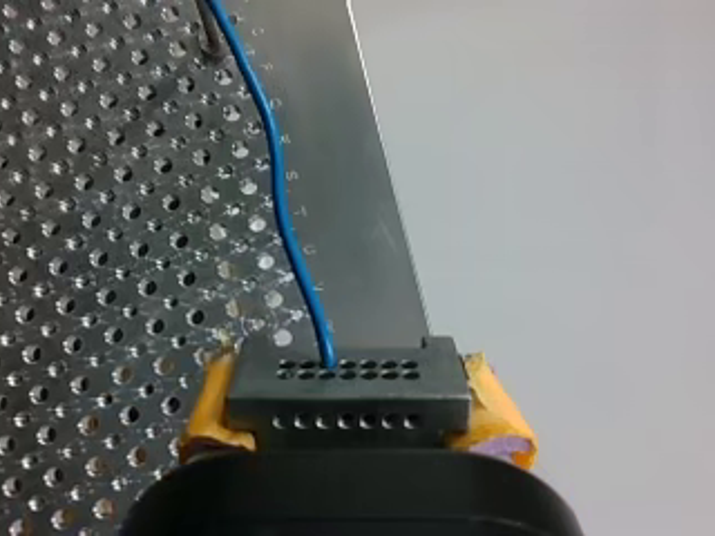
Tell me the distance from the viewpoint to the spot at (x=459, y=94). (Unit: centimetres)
Approximately 35.8 centimetres.
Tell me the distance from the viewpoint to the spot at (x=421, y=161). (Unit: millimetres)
Approximately 351 millimetres.
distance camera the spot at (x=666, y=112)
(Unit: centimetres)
Approximately 36.3 centimetres.
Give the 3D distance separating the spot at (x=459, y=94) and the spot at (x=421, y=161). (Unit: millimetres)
Approximately 42 millimetres.
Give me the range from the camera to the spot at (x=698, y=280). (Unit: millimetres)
Approximately 349 millimetres.
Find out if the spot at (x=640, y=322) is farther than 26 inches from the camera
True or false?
False.
